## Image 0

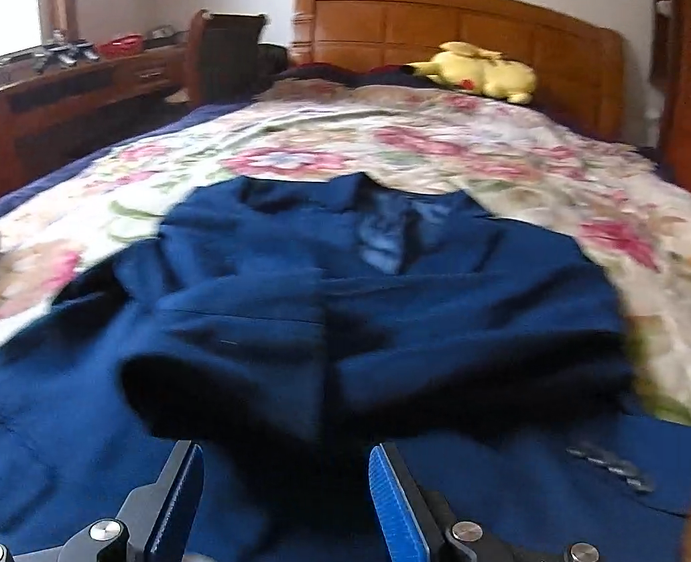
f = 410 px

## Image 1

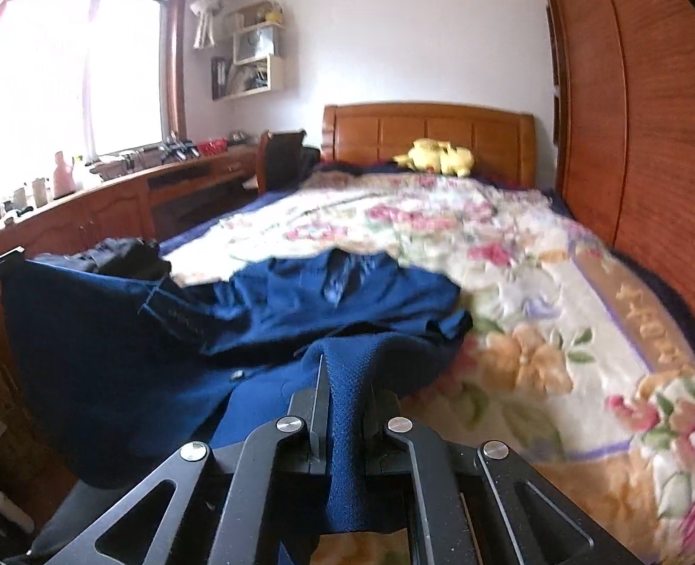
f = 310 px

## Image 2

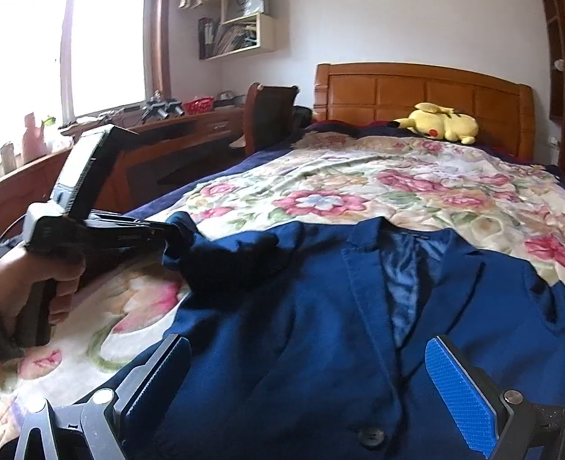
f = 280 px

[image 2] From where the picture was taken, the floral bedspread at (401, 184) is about 30.2 inches away.
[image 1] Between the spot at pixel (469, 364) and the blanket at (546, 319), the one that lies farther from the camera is the blanket at (546, 319).
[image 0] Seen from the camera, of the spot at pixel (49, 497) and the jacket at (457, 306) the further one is the jacket at (457, 306).
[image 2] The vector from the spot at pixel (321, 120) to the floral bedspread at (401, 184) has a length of 45.3 inches.
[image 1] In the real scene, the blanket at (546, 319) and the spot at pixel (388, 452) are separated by 20.8 inches, point to point.
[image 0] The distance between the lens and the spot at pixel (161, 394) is 6.8 inches.
